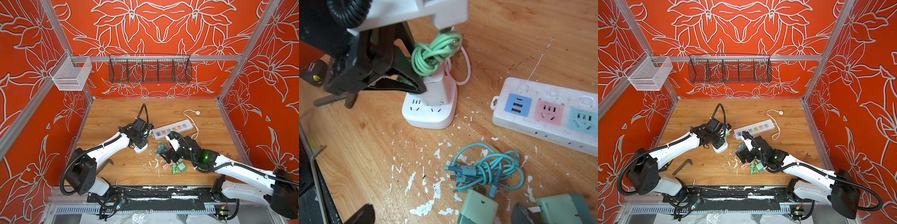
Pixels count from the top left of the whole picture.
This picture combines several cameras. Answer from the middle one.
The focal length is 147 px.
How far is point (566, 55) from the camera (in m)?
0.28
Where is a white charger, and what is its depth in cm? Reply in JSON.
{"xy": [436, 92], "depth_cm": 22.6}
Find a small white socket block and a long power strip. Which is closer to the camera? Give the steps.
Small white socket block: at (431, 118), depth ≈ 25.8 cm
Long power strip: at (578, 122), depth ≈ 20.1 cm
Comparison: 20.1 < 25.8
Answer: long power strip
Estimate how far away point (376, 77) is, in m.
0.13
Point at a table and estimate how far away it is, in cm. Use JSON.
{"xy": [556, 45], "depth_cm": 29.9}
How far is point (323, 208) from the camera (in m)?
0.26
